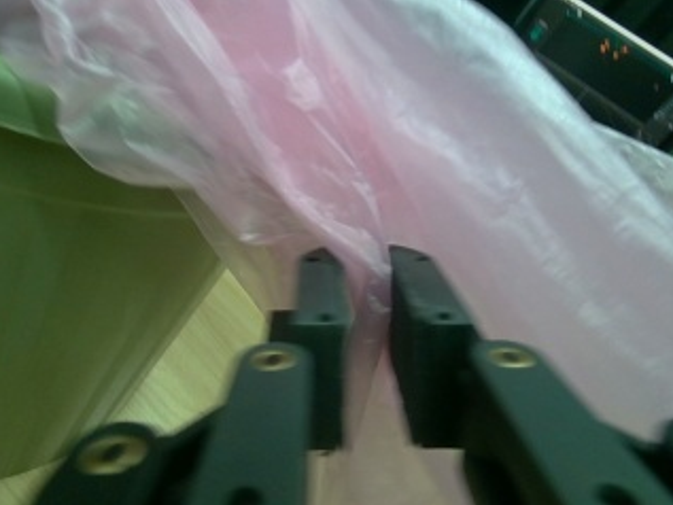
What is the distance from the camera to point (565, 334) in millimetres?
129

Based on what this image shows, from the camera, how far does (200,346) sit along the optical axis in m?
0.31

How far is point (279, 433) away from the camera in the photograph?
5.4 cm

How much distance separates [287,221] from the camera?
113 mm

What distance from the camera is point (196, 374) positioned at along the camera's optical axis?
0.29 m

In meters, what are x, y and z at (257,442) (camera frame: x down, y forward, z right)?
(0.022, 0.053, -0.009)

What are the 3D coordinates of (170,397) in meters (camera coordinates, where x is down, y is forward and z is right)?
(0.087, 0.271, -0.099)

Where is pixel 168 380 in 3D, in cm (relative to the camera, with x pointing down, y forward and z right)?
(7.9, 27.8, -10.3)

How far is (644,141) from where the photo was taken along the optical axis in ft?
5.08

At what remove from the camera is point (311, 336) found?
7.8 cm

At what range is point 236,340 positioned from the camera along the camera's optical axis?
1.092ft

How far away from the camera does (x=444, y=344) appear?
0.08m
